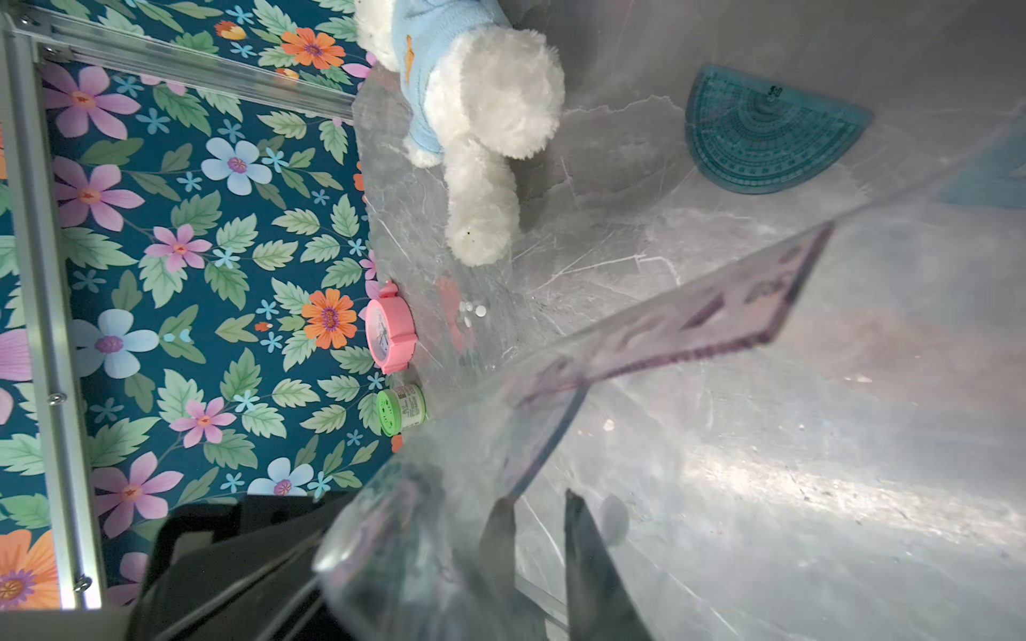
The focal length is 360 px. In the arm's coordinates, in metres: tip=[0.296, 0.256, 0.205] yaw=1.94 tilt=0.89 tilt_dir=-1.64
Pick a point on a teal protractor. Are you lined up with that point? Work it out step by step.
Teal protractor: at (767, 134)
Going straight down, the gripper lands at: (766, 370)
Offset right in the picture ≈ -0.009 m
Offset up in the picture ≈ 0.132 m
Picture right, in the arm's axes = (cos(yaw), sin(yaw)) = (cos(1.94), sin(1.94)) = (-0.361, 0.933)
Picture up, in the arm's axes = (-sin(yaw), cos(yaw)) = (-0.933, -0.361)
Move = offset right × picture right + offset up × picture up = -0.009 × (-0.361, 0.933) + 0.132 × (-0.933, -0.361) = (-0.120, -0.056) m
New position = tip + move = (0.296, 0.256) + (-0.120, -0.056) = (0.176, 0.200) m
Distance to move = √((-0.120)² + (-0.056)²) = 0.132 m
Lined up (within 0.02 m)? 0.132 ≥ 0.02, so no
